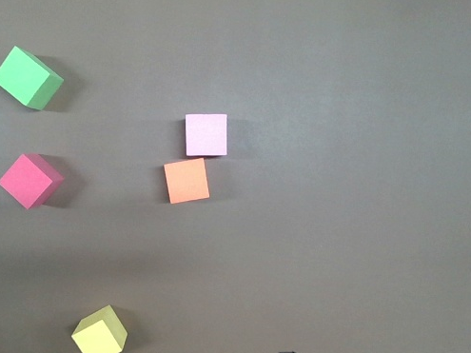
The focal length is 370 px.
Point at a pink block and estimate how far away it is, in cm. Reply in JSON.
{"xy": [31, 180], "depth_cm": 55.0}
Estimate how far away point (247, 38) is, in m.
0.570
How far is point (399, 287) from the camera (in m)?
0.647
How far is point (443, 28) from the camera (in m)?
0.569
